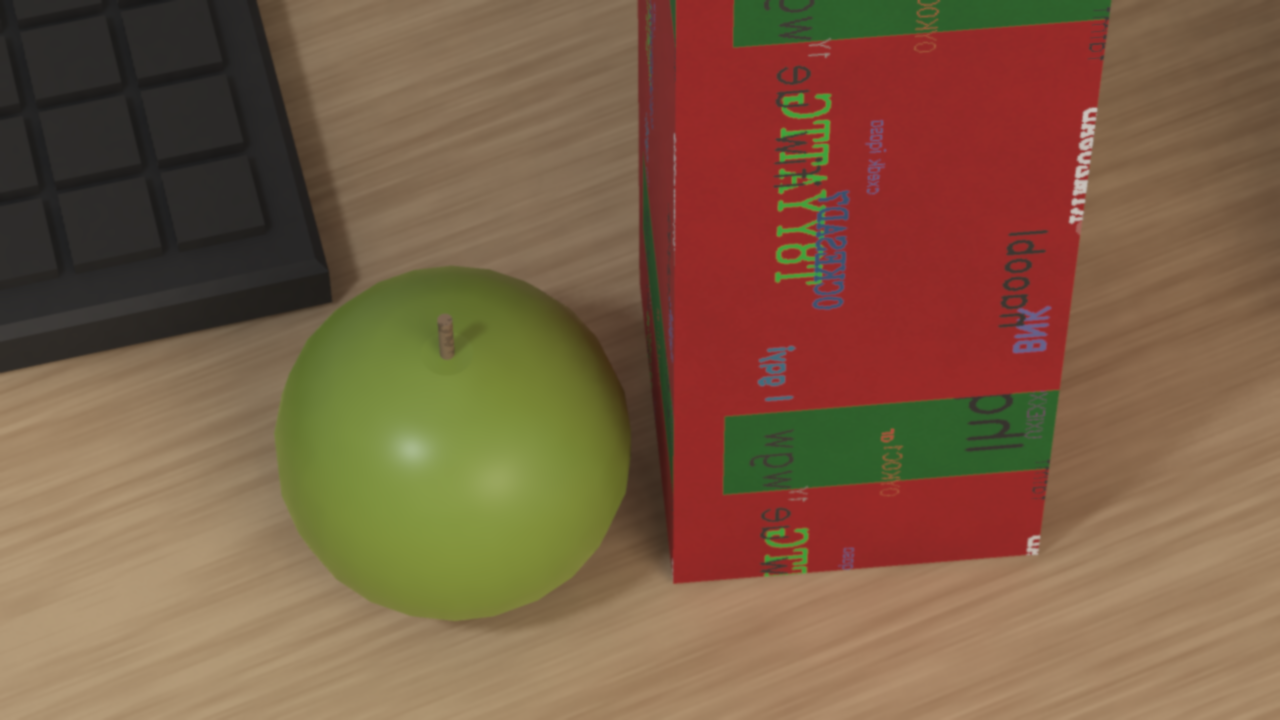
Next: the spot at column 1079, row 264 or the spot at column 727, row 212, which is closer to the camera? Tell me briefly. The spot at column 727, row 212 is nearer the lens.
I need to know if the spot at column 462, row 458 is closer than 38 centimeters to the camera. Write 1 for yes and 0 for no. 0
Camera-to-spot at column 866, row 411 range? Tell me briefly. The spot at column 866, row 411 sits about 77.7 centimeters away.
Depth of the spot at column 1030, row 553 from the viewer? Tell me briefly. About 82.2 centimeters.
Let me check the distance from the spot at column 866, row 411 to the spot at column 727, row 212. Tell me briefly. The distance is about 6.6 centimeters.
Tell me the distance from the viewpoint to the spot at column 758, row 477. Tell me briefly. Approximately 79.2 centimeters.
